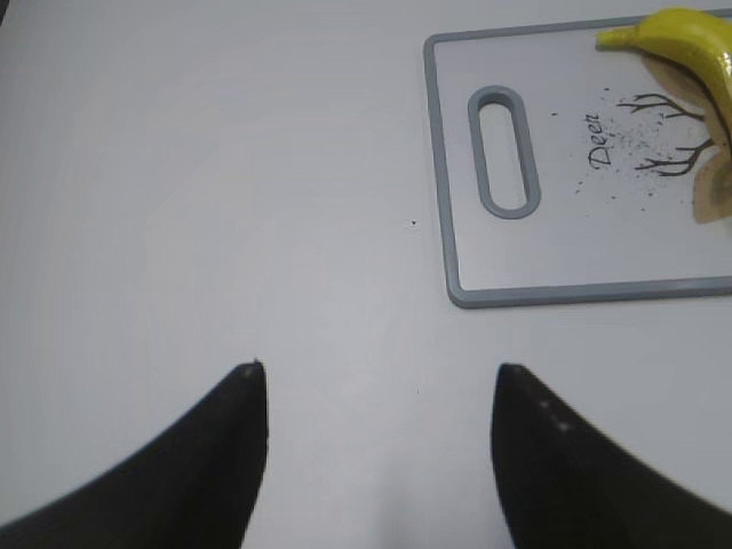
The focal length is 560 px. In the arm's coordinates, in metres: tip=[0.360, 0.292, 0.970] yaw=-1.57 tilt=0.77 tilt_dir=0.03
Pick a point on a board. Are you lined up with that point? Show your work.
Board: pixel (440, 172)
Where the gripper would land if lowered straight down: (383, 467)
Gap right in the image ≈ 0.039 m
Gap up in the image ≈ 0.196 m
Image right, in the arm's axes = (cos(yaw), sin(yaw)) = (cos(-1.57), sin(-1.57)) = (0.001, -1.000)
Image up, in the arm's axes = (-sin(yaw), cos(yaw)) = (1.000, 0.001)
Move = gap right × image right + gap up × image up = 0.039 × (0.001, -1.000) + 0.196 × (1.000, 0.001) = (0.196, -0.039) m
New position = tip + move = (0.360, 0.292) + (0.196, -0.039) = (0.556, 0.253) m
Distance to move = √(0.196² + (-0.039)²) = 0.200 m
Lined up (within 0.02 m)? 0.200 ≥ 0.02, so no
